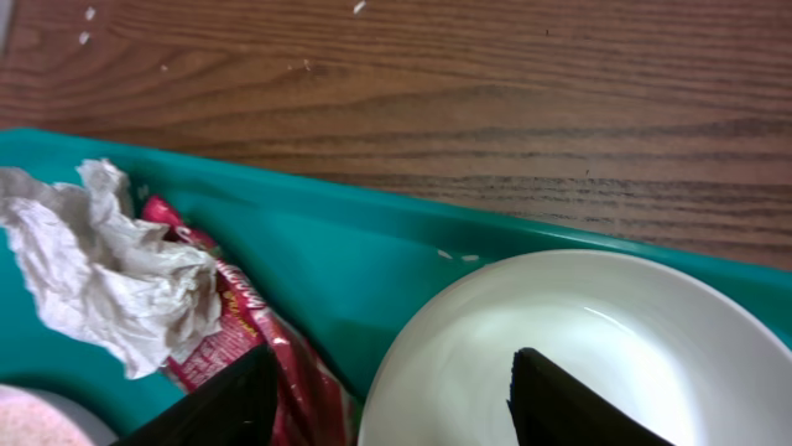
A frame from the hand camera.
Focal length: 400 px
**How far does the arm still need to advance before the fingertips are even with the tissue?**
Along where the gripper points, the separation between its tips and the tissue is 49 millimeters.

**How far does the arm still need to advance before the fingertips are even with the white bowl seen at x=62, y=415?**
Along where the gripper points, the separation between its tips and the white bowl seen at x=62, y=415 is 42 millimeters.

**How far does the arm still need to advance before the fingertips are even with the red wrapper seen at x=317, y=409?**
Along where the gripper points, the separation between its tips and the red wrapper is 32 millimeters.

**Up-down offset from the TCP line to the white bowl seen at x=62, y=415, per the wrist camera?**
In the gripper's frame, the white bowl seen at x=62, y=415's up/down displacement from the approach line is 68 millimeters down.

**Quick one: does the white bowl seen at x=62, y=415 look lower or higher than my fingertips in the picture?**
In the picture, the white bowl seen at x=62, y=415 appears lower than the fingertips.

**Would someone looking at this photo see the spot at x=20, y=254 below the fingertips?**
No.

